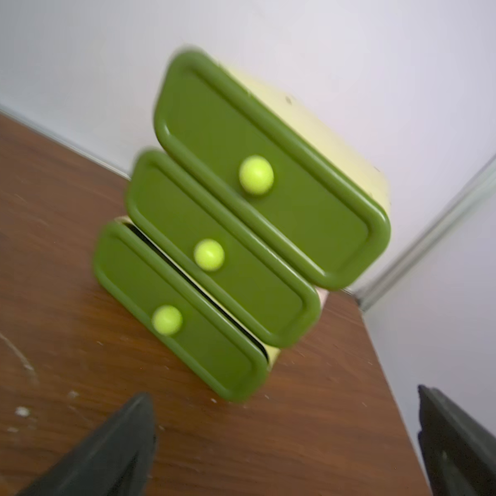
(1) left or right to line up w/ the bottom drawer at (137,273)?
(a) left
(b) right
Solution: (a)
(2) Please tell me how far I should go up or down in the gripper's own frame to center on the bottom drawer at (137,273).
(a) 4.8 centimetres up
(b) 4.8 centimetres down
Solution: (b)
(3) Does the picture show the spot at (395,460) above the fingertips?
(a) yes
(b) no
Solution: (b)
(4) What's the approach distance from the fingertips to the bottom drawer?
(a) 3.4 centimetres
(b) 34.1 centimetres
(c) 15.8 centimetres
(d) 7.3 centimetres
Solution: (c)
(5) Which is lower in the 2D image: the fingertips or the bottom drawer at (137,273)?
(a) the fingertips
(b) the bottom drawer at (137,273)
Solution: (a)
